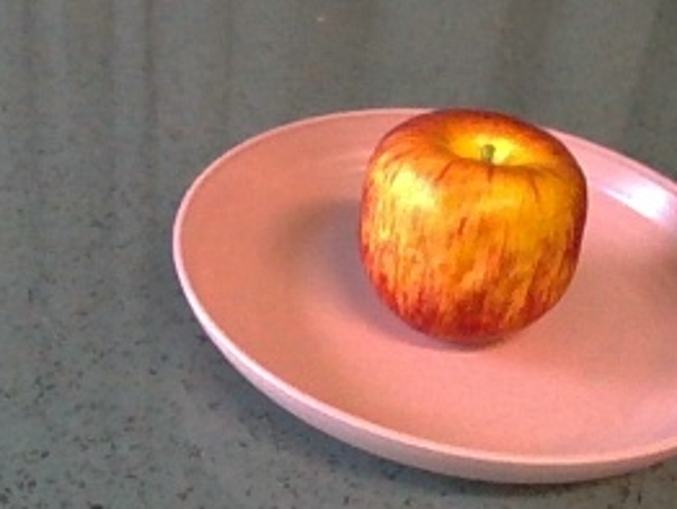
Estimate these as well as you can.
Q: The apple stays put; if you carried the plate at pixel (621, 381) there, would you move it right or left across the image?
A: left
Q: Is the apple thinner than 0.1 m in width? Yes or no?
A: Yes
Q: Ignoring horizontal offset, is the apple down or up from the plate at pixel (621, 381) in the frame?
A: up
